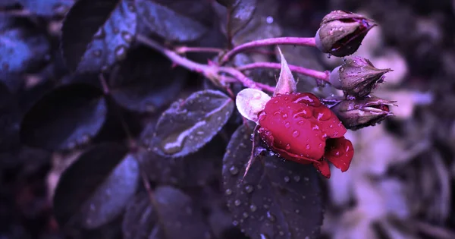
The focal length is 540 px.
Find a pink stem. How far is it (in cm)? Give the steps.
Location: (268, 43)
Opposite edges: (224, 54), (313, 37)
Size in the image = sqrt((313 - 224)**2 + (54 - 37)**2) = 91 px
Real size ~ 2.8 cm
Depth = focal length * real size / size in the image = 540 * 2.8 / 91 = 16.6 cm
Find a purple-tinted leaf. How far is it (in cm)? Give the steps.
Location: (190, 123)
Opposite edges: (152, 150), (228, 97)
Size in the image = sqrt((228 - 152)**2 + (150 - 97)**2) = 93 px
Real size ~ 3.2 cm
Depth = focal length * real size / size in the image = 540 * 3.2 / 93 = 18.6 cm
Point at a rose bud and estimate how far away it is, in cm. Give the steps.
Location: (296, 124)
Opposite edges: (243, 89), (349, 163)
Size in the image = sqrt((349 - 243)**2 + (163 - 89)**2) = 129 px
Real size ~ 3.7 cm
Depth = focal length * real size / size in the image = 540 * 3.7 / 129 = 15.5 cm
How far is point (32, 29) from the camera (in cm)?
22.9
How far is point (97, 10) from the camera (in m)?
0.20
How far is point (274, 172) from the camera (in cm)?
18.2
